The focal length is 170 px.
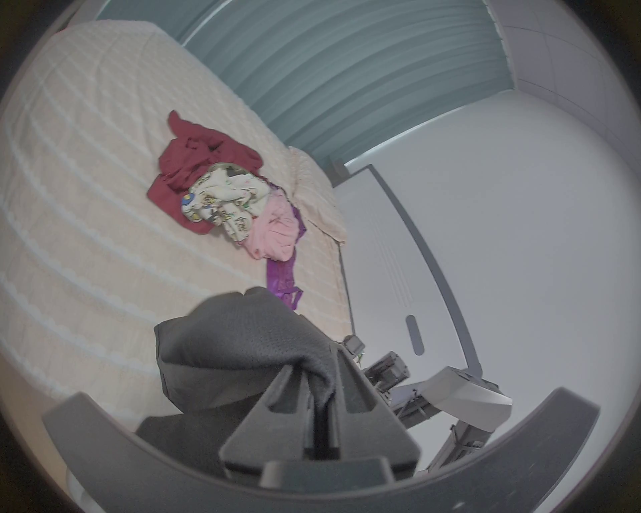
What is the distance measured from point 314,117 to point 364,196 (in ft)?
2.799

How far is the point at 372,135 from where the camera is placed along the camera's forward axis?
1.369 metres

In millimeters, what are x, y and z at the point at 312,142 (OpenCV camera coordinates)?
(-63, -1049, 1421)

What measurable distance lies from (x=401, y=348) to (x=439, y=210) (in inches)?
26.92

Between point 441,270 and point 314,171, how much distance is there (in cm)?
91.2

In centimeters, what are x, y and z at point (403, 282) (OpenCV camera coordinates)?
(35.8, 11.2, 69.5)

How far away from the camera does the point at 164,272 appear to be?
239 mm

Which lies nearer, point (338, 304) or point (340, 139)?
point (338, 304)

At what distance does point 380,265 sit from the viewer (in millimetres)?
799

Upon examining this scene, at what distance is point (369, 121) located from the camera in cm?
125.7

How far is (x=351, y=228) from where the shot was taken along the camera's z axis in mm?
1031

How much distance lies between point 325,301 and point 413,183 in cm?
88.4

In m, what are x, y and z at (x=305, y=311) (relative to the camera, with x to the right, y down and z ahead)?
(-0.045, 0.176, 0.535)

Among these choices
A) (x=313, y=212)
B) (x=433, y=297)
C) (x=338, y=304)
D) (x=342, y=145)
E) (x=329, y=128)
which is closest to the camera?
(x=433, y=297)

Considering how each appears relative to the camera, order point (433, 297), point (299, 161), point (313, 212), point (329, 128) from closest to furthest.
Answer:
point (433, 297) < point (313, 212) < point (299, 161) < point (329, 128)

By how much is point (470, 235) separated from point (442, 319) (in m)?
0.393

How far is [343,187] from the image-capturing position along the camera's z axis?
130.8 cm

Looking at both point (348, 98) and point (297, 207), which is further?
point (348, 98)

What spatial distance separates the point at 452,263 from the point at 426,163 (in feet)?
2.496

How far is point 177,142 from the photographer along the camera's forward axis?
0.292 m

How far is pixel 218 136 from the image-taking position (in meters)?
0.407

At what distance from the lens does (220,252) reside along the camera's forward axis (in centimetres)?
36.3

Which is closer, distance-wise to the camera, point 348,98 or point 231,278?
point 231,278
